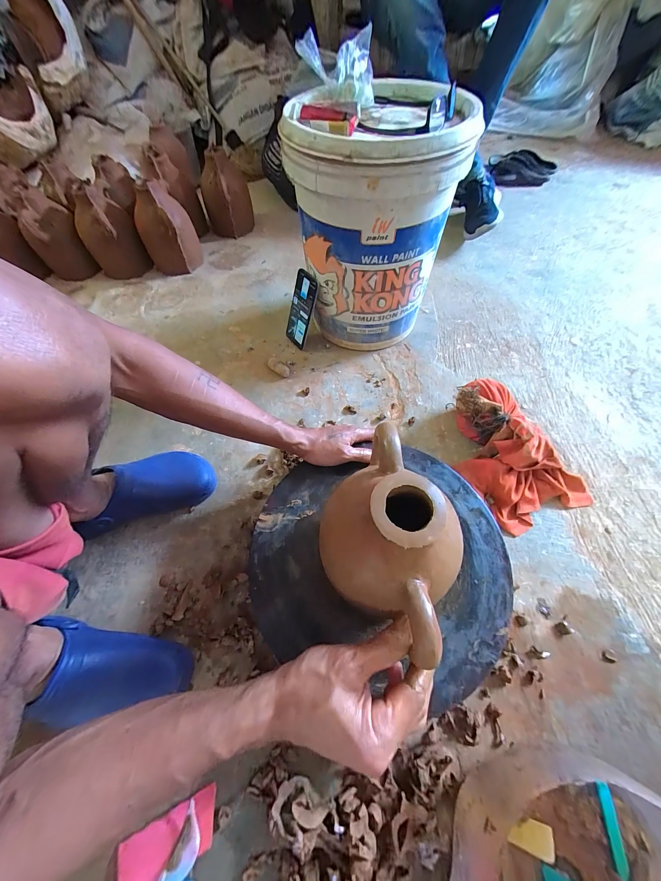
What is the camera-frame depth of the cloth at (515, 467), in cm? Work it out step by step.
Edges: (470, 382), (569, 509)
Actual size across the line of sight ≈ 29.1 cm
Size in the image = √((569 - 470)² + (509 - 382)²) = 161 px
Focal length ≈ 290 px
Distance = focal length × actual size / size in the image = 290 × 29.1 / 161 = 52.4 cm
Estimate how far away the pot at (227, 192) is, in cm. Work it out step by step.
Edges: (213, 147), (237, 238)
Actual size across the line of sight ≈ 30.1 cm
Size in the image = √((237 - 213)² + (238 - 147)²) = 94 px
Distance = focal length × actual size / size in the image = 290 × 30.1 / 94 = 92.9 cm
